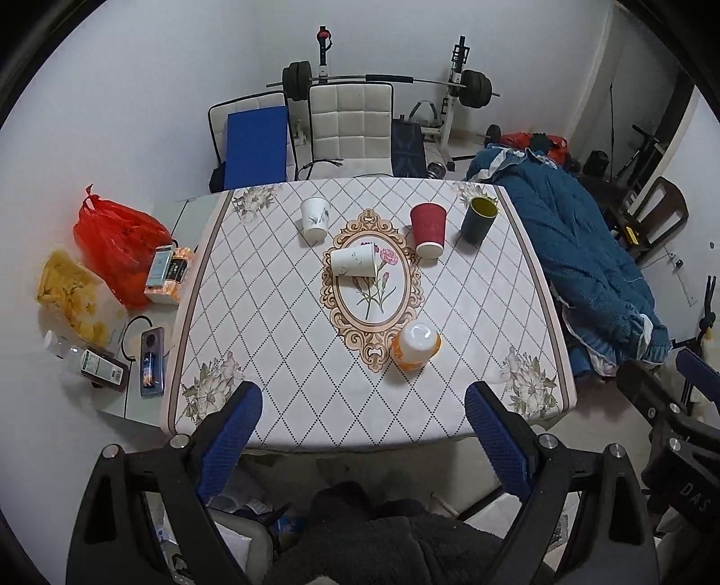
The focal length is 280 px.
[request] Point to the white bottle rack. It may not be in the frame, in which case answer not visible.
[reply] not visible
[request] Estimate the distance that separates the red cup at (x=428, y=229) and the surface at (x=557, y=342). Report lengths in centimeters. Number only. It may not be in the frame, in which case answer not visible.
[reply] 39.5
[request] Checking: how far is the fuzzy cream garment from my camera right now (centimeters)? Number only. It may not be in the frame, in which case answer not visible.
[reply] not visible
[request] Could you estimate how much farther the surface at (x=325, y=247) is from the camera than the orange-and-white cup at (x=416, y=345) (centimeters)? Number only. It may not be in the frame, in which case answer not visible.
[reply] 19.7
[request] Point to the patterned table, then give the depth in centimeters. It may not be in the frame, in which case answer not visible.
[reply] (x=279, y=341), 51.1 cm
